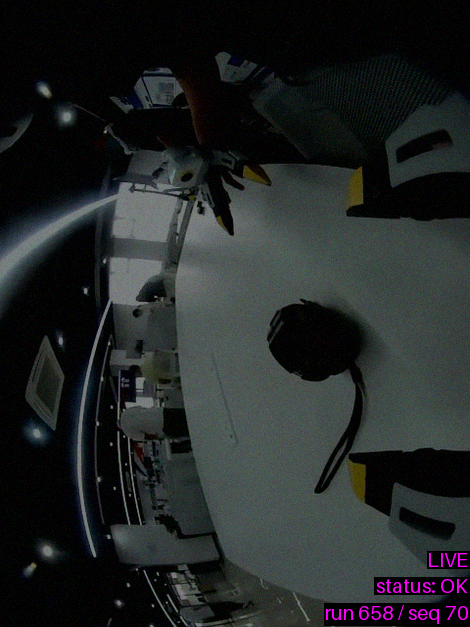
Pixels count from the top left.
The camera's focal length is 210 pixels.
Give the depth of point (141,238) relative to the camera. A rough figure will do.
4.5 m
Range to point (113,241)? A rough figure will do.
4.3 m
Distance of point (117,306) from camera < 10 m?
Yes
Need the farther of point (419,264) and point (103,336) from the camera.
Point (103,336)
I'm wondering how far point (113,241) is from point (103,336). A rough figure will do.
2.9 m
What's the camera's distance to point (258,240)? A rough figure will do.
0.4 m
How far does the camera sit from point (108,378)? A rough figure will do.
5.5 m
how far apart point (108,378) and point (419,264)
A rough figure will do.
7.5 m
